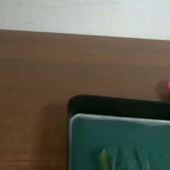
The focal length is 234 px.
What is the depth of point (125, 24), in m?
0.624
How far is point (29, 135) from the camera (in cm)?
31.4
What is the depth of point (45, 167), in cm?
27.6
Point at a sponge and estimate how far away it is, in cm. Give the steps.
Position in the image: (126, 166)
Endpoints: (100, 168), (149, 168)
Size in the image = 149 − 100 = 49 px
Physical size ≈ 5.9 cm
Depth = focal length × physical size / size in the image = 234 × 5.9 / 49 = 28.2 cm
